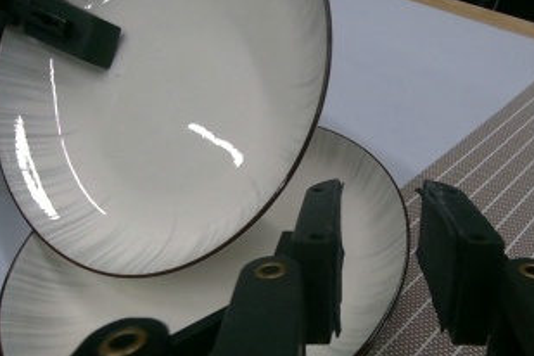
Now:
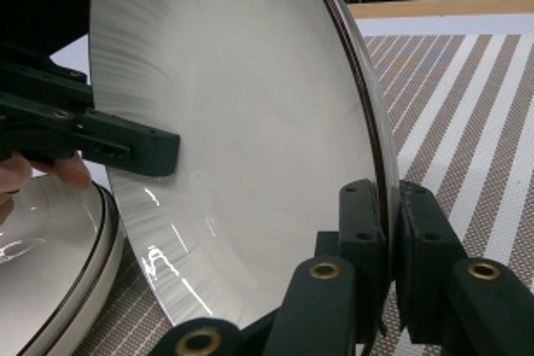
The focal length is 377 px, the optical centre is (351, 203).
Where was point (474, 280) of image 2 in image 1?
on the gripper
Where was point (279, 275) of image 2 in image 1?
out of view
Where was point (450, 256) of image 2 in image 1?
on the gripper
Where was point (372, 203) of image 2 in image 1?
on the gripper
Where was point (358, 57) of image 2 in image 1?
moved
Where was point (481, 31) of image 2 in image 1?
out of view
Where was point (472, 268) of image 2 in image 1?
on the gripper
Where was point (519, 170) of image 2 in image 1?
out of view
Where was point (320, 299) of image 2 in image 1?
on the gripper
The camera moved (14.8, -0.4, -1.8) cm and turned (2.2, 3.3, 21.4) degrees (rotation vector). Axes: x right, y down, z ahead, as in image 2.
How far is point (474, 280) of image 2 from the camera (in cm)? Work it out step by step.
In image 1: it moves with the camera, so can't triangulate
Estimated depth ≈ 6.7 cm
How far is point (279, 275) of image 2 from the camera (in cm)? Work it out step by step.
In image 1: out of view, so can't triangulate
Estimated depth ≈ 16.5 cm
